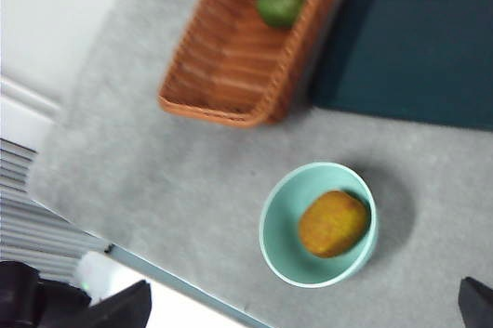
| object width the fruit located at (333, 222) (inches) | 2.7 |
